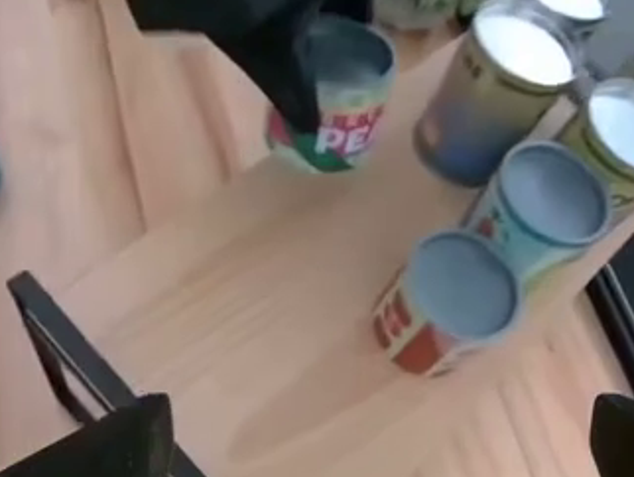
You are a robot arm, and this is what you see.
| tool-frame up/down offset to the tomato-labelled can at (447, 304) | 5.6 cm down |
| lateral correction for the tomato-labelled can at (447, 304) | right |
